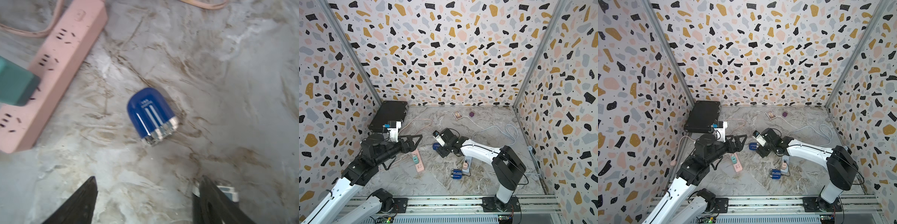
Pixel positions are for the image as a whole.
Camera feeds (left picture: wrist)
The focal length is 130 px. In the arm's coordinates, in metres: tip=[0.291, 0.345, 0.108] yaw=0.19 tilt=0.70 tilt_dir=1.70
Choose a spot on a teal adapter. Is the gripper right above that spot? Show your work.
Teal adapter: at (4, 81)
Where the gripper would land: (146, 163)
Offset right in the picture ≈ -0.145 m
Offset up in the picture ≈ 0.082 m
Picture right, in the arm's axes = (cos(yaw), sin(yaw)) = (cos(0.19), sin(0.19)) = (0.982, 0.189)
Picture up, in the arm's axes = (-sin(yaw), cos(yaw)) = (-0.189, 0.982)
Move = offset right × picture right + offset up × picture up = -0.145 × (0.982, 0.189) + 0.082 × (-0.189, 0.982) = (-0.158, 0.053) m
New position = tip + move = (0.291, 0.345) + (-0.158, 0.053) = (0.133, 0.398) m
Distance to move = √((-0.158)² + 0.053²) = 0.167 m
Lined up (within 0.02 m)? 0.167 ≥ 0.02, so no
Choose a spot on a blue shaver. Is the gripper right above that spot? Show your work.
Blue shaver: at (151, 116)
Where the gripper would land: (146, 163)
Offset right in the picture ≈ 0.006 m
Offset up in the picture ≈ 0.058 m
Picture right, in the arm's axes = (cos(yaw), sin(yaw)) = (cos(0.19), sin(0.19)) = (0.982, 0.189)
Picture up, in the arm's axes = (-sin(yaw), cos(yaw)) = (-0.189, 0.982)
Move = offset right × picture right + offset up × picture up = 0.006 × (0.982, 0.189) + 0.058 × (-0.189, 0.982) = (-0.005, 0.058) m
New position = tip + move = (0.291, 0.345) + (-0.005, 0.058) = (0.286, 0.403) m
Distance to move = √((-0.005)² + 0.058²) = 0.058 m
Lined up (within 0.02 m)? 0.058 ≥ 0.02, so no
